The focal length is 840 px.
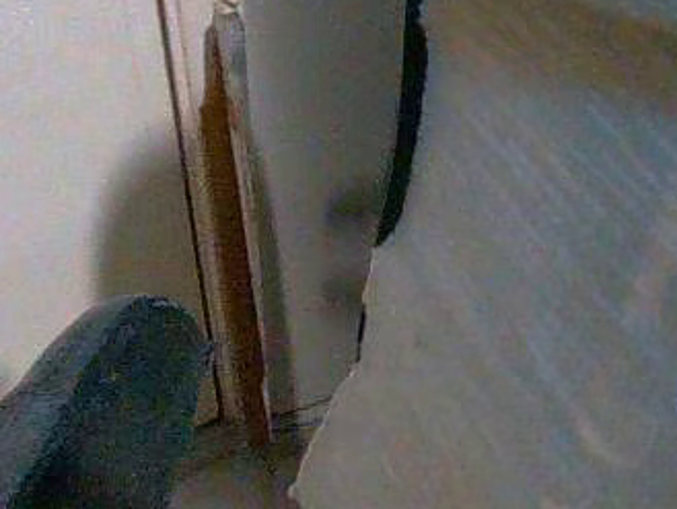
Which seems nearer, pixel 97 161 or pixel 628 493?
pixel 628 493

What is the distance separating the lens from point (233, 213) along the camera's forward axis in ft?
2.521

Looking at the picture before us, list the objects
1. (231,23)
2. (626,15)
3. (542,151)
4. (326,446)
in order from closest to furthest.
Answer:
(626,15) → (542,151) → (326,446) → (231,23)

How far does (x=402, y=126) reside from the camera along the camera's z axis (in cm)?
16.9

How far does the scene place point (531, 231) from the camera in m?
0.135

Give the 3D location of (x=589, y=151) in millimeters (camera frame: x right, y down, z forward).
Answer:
(36, -15, 117)

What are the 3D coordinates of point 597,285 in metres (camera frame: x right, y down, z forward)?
(0.039, 0.005, 0.125)

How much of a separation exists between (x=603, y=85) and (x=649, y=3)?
2.3 cm

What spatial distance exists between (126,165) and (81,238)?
7.8 centimetres

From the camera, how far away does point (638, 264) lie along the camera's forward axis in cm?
11.6

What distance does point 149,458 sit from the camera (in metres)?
0.087

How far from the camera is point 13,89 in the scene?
2.086 feet

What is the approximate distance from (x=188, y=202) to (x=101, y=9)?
0.196 meters

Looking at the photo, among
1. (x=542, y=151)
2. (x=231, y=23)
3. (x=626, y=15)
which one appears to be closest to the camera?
(x=626, y=15)

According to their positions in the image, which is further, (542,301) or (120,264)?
(120,264)

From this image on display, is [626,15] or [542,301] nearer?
[626,15]

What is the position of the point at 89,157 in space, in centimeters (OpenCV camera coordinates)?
(-20.5, -8.0, 69.9)

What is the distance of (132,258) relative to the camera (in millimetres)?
776

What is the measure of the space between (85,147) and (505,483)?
592 mm

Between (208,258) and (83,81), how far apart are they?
0.712 ft

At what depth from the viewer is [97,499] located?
7.4cm

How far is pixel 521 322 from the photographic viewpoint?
0.145 metres

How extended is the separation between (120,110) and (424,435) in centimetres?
55.5
